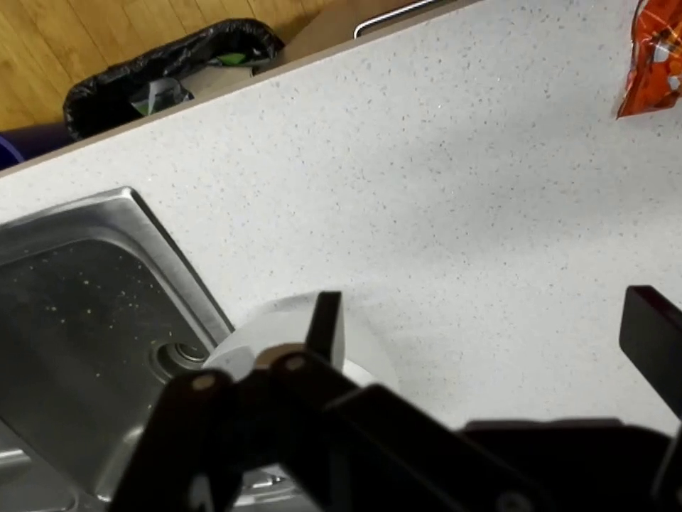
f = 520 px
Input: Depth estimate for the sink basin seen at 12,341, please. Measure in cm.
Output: Around 77.9 cm.
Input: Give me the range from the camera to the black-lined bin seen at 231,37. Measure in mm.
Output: 791 mm.
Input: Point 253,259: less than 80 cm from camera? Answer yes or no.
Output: Yes
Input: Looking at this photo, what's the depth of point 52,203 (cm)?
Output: I'd estimate 51.2 cm.
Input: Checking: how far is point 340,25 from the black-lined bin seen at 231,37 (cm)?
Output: I get 17.6 cm.
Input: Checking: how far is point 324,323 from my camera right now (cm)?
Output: Point 324,323 sits about 13.9 cm away.
